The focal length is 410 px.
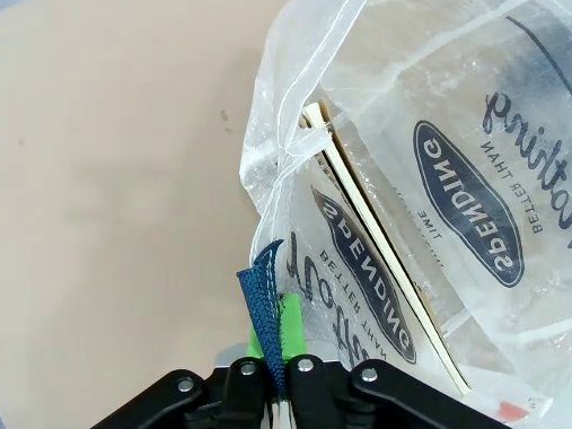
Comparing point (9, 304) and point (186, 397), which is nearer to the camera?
point (186, 397)

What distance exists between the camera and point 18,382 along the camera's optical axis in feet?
1.071

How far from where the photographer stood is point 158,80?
13.18 inches

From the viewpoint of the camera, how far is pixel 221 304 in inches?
13.81

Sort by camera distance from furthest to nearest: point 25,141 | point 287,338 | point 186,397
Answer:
point 25,141 > point 287,338 > point 186,397

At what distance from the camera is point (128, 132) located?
1.094 ft

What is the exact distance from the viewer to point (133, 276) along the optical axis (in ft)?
1.115

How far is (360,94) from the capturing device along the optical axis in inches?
12.74

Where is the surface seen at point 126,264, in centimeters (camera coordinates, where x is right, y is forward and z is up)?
(-13.9, 33.9, -4.4)

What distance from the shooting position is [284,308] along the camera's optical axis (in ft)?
0.450

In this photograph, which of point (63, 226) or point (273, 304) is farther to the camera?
point (63, 226)

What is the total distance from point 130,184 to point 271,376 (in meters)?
0.270

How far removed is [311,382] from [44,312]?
0.331 meters

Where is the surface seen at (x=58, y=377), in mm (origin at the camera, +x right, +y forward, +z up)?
(-221, 332, -157)

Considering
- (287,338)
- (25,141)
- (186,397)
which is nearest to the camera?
(186,397)

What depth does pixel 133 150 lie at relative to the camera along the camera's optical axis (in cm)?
33.5

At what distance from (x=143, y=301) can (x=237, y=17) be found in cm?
26.8

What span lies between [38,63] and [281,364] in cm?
35.7

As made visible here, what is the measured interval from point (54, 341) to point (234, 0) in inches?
14.11

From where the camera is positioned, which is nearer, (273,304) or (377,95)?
(273,304)

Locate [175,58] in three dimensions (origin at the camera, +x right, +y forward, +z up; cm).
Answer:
(-9.8, 33.6, 13.8)

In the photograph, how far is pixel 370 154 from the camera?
339 mm

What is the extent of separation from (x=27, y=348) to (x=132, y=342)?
0.113m
